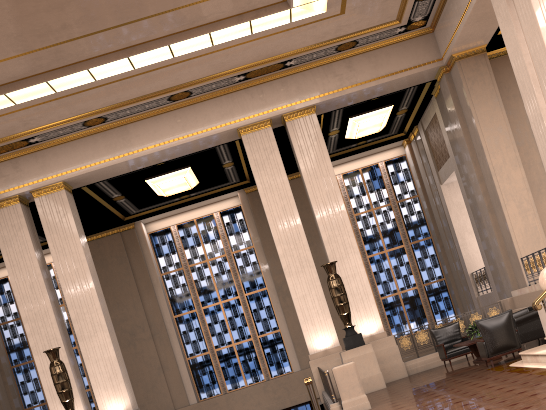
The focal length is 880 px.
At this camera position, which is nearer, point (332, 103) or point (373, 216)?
point (332, 103)

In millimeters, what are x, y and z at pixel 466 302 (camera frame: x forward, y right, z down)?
(25184, 5612, 2803)

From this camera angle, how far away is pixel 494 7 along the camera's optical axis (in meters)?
15.4

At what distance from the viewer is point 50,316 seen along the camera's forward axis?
63.9ft

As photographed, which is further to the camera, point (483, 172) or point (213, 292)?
point (213, 292)

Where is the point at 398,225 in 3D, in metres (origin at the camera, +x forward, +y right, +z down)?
(26.97, 3.84, 0.63)

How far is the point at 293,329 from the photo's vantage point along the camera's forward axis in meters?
26.0

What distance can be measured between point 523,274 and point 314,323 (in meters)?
4.65

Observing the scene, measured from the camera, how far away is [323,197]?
1975 cm

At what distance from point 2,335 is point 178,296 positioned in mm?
5401

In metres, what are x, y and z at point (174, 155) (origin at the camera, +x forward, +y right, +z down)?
(20.60, -2.23, -1.09)

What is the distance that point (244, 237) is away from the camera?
2708cm

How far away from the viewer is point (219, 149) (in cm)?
2194

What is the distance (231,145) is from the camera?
21916 millimetres

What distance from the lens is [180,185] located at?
77.1 ft

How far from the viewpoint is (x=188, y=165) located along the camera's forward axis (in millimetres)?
22585

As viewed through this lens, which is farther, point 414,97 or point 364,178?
point 364,178

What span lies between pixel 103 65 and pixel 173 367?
11565mm

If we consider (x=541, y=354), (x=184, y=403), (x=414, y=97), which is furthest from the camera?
(x=184, y=403)

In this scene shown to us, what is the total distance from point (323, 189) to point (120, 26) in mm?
6053

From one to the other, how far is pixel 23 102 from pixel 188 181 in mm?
6594

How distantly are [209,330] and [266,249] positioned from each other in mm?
3030

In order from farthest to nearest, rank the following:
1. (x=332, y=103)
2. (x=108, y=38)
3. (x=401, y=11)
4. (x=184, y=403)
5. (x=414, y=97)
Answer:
(x=184, y=403)
(x=414, y=97)
(x=332, y=103)
(x=401, y=11)
(x=108, y=38)
